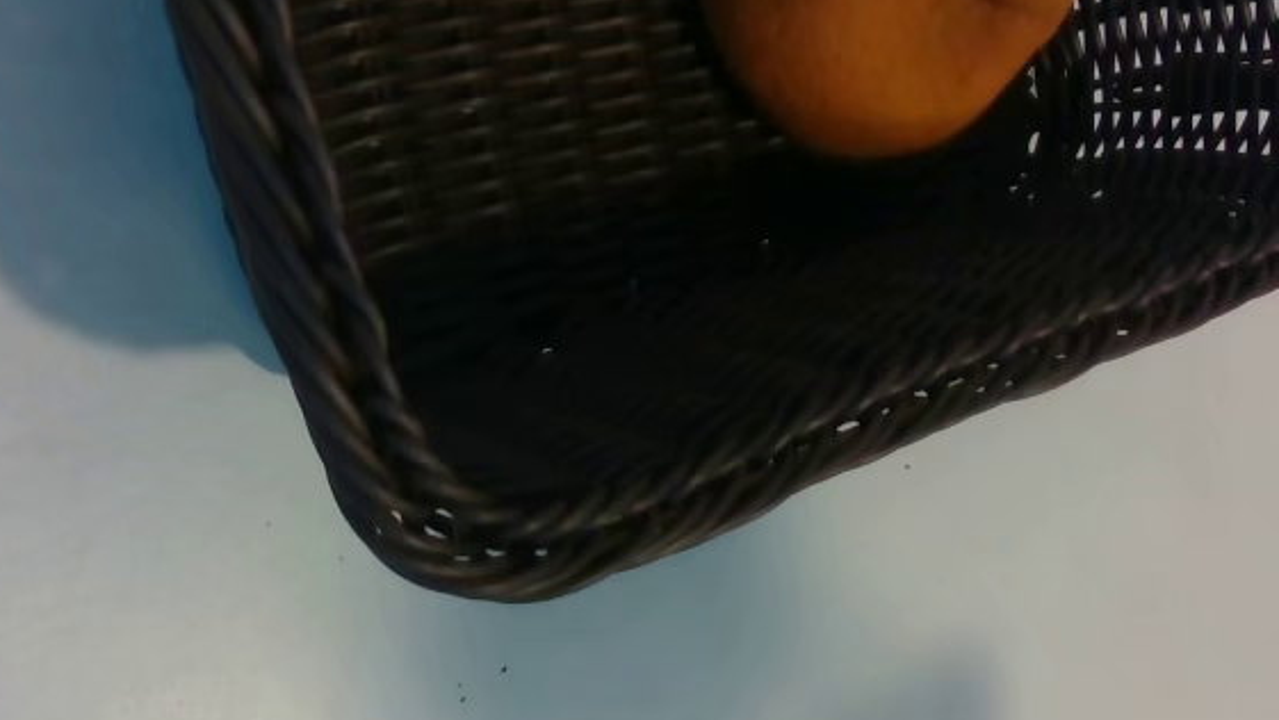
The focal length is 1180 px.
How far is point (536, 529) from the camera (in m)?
0.17
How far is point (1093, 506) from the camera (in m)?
0.32
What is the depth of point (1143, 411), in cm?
32.7
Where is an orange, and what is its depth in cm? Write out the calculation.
Location: (872, 58)
Opposite edges: (723, 55), (1033, 55)
Size in the image = 1033 - 723 = 310 px
Actual size ≈ 5.9 cm
Distance from the camera = focal length · actual size / size in the image = 1180 · 5.9 / 310 = 22.5 cm
